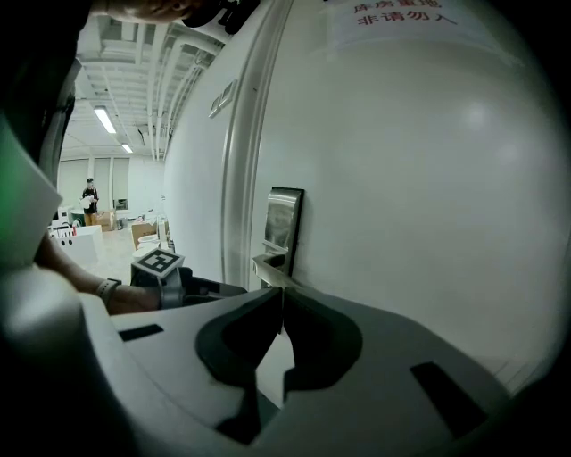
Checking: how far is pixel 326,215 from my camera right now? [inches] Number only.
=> 7.5
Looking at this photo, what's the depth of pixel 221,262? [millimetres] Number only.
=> 370
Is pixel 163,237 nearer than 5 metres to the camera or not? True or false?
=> true
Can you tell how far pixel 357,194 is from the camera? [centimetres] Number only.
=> 15.9
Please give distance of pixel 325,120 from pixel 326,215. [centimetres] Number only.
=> 14.8
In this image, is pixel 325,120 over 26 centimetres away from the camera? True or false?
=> false
